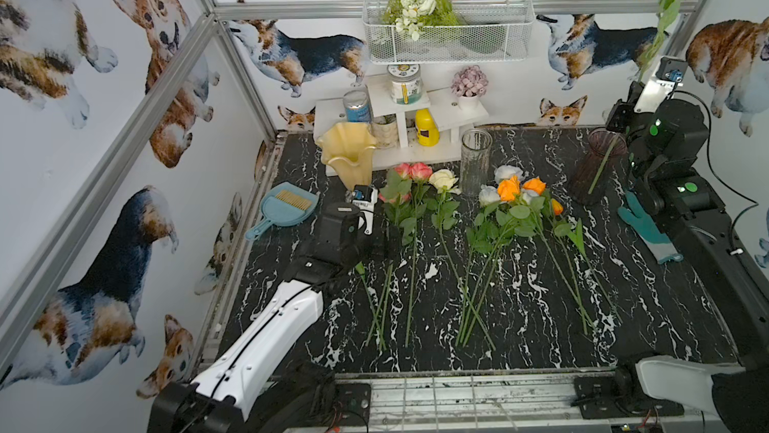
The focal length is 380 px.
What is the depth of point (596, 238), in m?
0.989
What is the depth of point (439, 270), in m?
0.938
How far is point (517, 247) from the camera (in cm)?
97.4
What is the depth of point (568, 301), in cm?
88.7
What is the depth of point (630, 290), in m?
0.902
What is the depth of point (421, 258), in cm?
96.0
